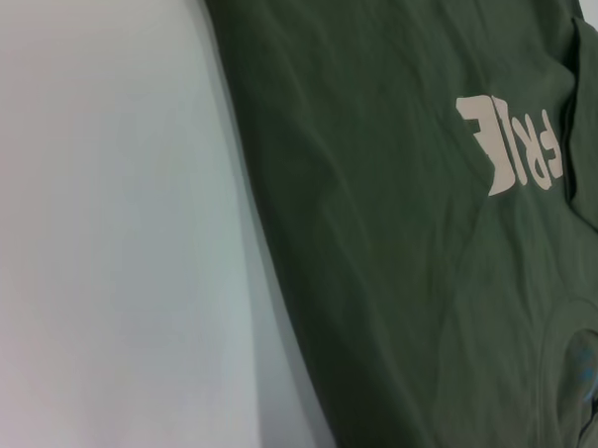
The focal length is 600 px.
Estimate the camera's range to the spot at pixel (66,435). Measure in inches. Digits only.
5.2

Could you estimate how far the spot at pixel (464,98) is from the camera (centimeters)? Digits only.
32.4

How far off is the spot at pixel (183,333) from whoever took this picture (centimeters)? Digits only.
16.2

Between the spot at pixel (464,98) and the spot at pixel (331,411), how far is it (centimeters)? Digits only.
19.5

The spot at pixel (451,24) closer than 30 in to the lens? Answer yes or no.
Yes.

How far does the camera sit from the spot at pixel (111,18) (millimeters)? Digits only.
169

